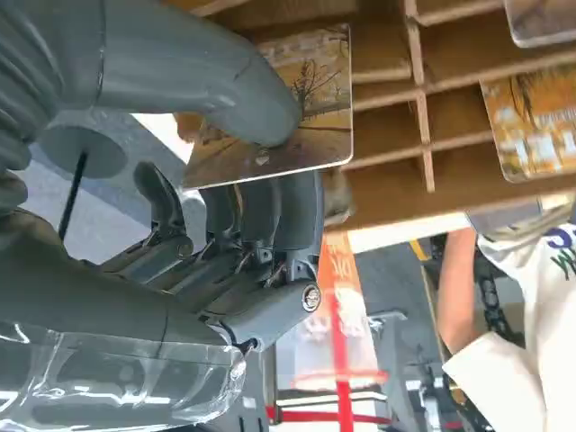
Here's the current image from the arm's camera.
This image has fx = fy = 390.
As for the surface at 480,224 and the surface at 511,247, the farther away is the surface at 511,247.
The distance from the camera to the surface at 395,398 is 331 cm.
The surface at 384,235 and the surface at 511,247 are 47 cm apart.
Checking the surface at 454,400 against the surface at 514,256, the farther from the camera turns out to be the surface at 454,400.
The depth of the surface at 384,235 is 50 cm.
